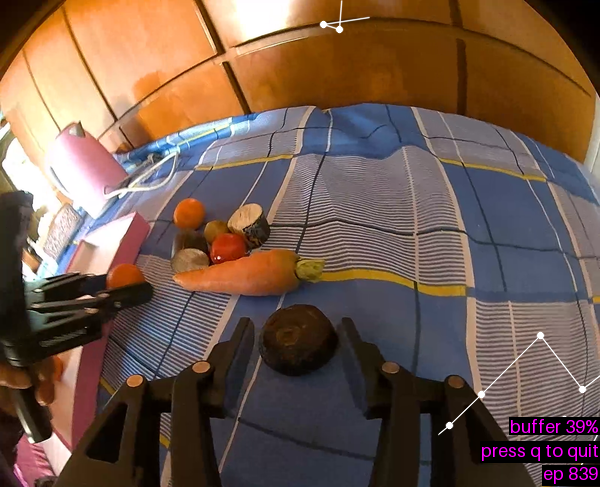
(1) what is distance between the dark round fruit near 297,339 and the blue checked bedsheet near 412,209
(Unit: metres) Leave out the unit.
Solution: 0.137
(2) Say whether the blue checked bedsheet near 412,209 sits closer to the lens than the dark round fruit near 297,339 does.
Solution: nope
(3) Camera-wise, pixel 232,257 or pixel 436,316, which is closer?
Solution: pixel 436,316
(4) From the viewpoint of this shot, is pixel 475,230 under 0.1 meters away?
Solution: nope
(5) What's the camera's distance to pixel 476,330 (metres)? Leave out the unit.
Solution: 0.105
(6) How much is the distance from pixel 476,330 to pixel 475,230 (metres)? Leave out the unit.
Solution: 0.087
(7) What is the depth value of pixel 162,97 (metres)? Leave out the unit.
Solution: 0.343
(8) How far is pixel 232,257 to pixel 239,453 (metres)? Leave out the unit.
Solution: 0.141
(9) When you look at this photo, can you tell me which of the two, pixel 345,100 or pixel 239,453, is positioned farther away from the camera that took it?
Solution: pixel 345,100
